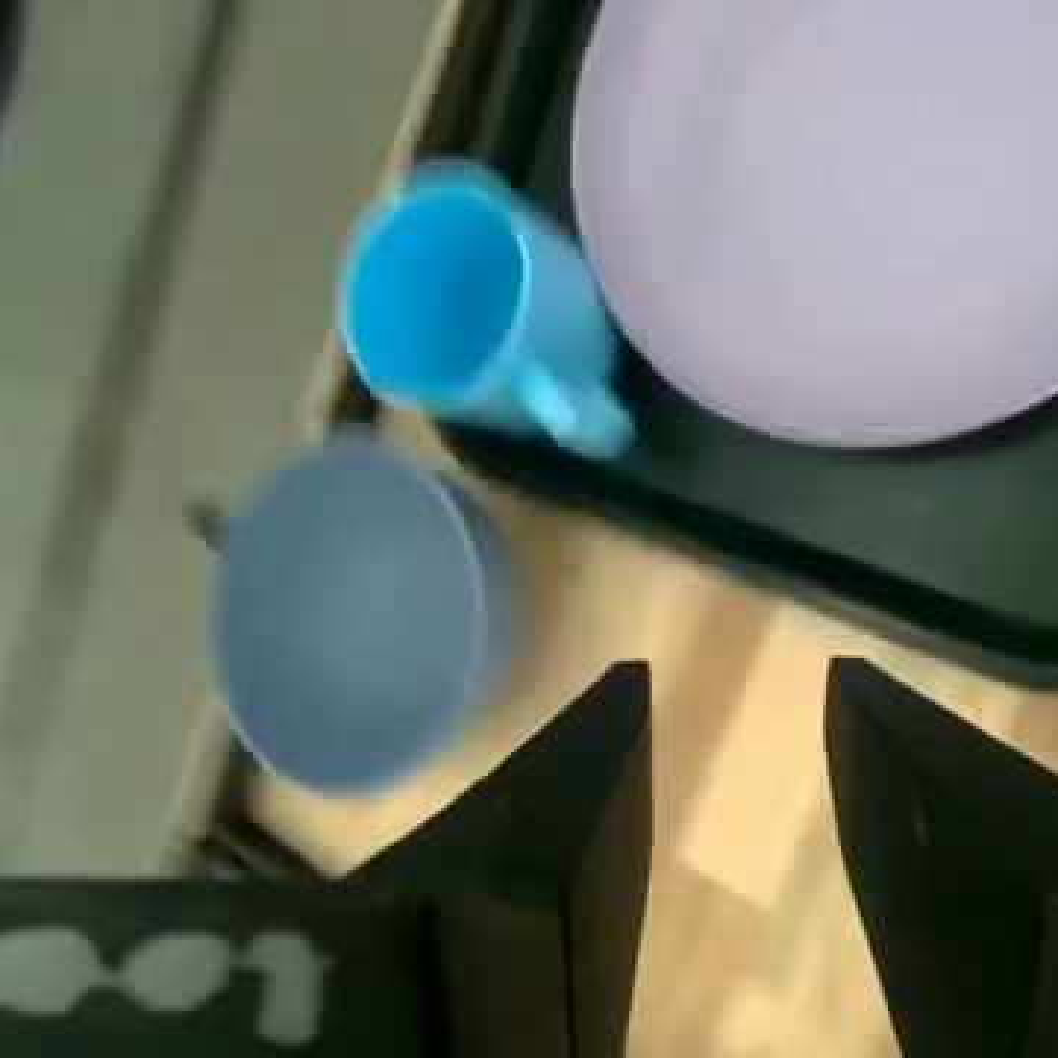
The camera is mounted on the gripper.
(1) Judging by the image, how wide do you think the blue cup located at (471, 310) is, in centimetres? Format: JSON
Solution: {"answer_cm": 10.6}
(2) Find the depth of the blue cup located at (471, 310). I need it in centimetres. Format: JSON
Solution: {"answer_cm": 38.8}
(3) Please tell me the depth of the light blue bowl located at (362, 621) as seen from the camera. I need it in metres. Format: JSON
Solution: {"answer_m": 0.453}
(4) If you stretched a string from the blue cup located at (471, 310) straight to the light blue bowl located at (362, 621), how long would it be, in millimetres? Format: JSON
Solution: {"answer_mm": 161}
